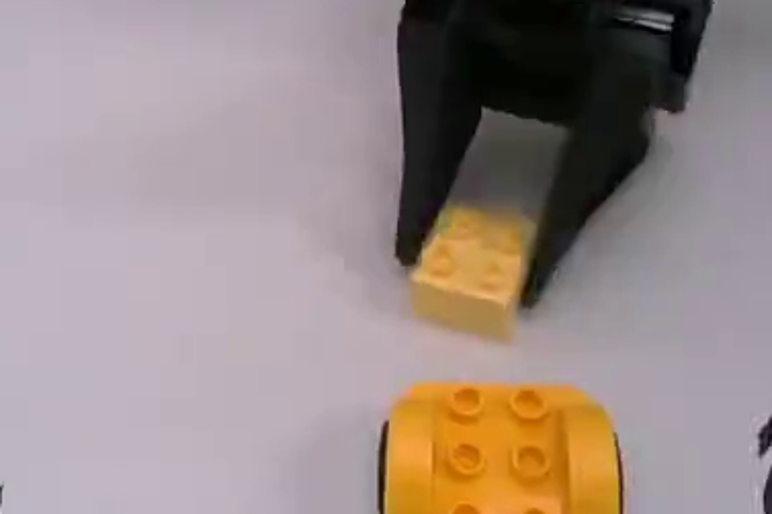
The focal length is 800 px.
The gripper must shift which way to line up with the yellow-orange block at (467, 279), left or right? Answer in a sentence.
I'd say right.
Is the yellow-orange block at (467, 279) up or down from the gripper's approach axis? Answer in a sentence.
Move the gripper down.
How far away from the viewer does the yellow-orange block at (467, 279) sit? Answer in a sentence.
It's roughly 25.1cm from the lens.
